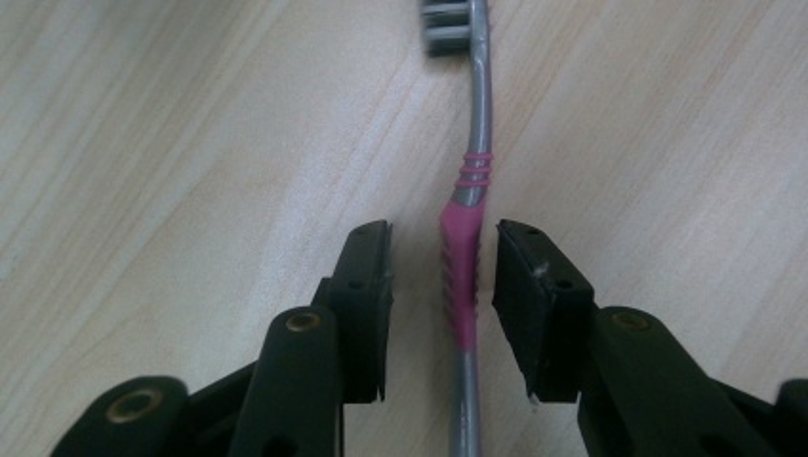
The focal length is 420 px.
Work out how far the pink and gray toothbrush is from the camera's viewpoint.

11.2 cm

